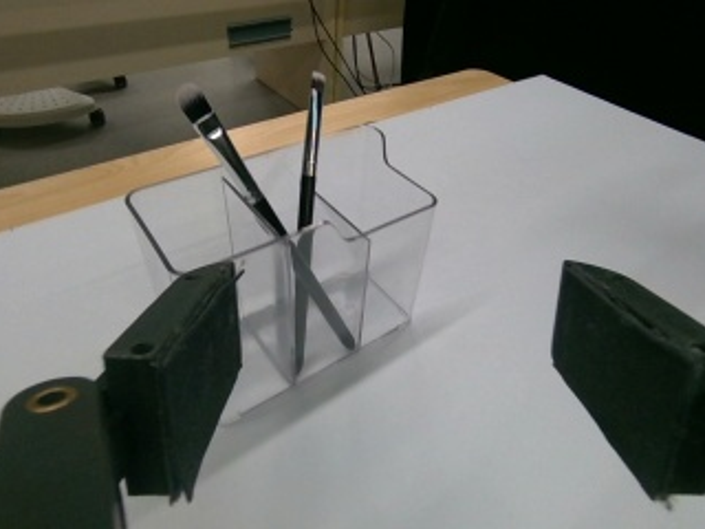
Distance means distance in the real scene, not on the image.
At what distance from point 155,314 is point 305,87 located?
187.8cm

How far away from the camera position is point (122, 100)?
1865 millimetres

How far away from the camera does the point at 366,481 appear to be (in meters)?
0.213

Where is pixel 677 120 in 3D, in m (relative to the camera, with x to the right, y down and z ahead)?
(0.705, -0.313, 1.035)

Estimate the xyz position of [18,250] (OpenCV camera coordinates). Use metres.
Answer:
(-0.220, -0.009, 0.312)

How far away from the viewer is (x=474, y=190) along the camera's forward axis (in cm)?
39.8

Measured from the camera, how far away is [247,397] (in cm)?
22.8

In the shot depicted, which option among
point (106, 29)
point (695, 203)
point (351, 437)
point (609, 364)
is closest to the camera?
point (609, 364)

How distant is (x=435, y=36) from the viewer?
140.6cm

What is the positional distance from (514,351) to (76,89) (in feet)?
6.864

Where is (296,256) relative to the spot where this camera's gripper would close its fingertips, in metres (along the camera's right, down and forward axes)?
(-0.031, -0.010, 0.074)

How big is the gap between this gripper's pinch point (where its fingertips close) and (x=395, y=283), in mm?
135

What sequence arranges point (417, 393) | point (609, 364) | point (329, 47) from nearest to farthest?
1. point (609, 364)
2. point (417, 393)
3. point (329, 47)

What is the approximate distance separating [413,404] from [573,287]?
0.168m

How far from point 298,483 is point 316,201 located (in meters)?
0.130

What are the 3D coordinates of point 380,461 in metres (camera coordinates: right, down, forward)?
(0.013, 0.091, 0.220)

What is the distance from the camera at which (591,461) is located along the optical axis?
0.226 meters

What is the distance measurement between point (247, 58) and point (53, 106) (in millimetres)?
880

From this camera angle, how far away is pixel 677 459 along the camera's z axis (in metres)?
0.068

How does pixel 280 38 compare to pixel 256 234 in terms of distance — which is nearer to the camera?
pixel 256 234

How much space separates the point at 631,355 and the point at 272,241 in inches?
5.06

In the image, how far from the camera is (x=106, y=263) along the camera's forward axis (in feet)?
1.010

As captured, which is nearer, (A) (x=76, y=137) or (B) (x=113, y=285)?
(B) (x=113, y=285)

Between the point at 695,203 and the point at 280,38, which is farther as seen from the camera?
the point at 280,38

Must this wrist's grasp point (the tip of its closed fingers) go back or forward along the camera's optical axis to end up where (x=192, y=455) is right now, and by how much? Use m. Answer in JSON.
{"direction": "back", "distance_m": 0.037}

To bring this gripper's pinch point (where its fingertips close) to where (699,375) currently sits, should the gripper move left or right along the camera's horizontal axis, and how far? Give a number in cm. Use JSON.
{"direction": "right", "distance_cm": 3.8}

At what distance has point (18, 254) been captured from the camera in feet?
1.016
